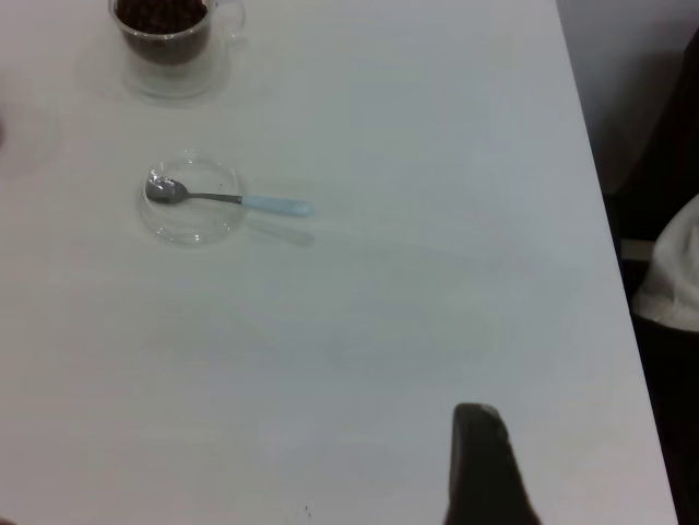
camera range to the point at 431,347: 50.6 centimetres
Euclidean distance the spoon near 235,199 to the point at 431,347: 20.4 centimetres
depth excess of the point at 558,42 over the point at 267,417: 22.3 centimetres
Distance (the point at 267,417, the point at 558,42): 49.0 centimetres
the spoon near 235,199 depth value: 55.9 centimetres
measured depth of the point at 31,127: 57.9 centimetres
the point at 162,270 range from camera: 52.0 centimetres
camera range to the point at 147,456: 44.9 centimetres
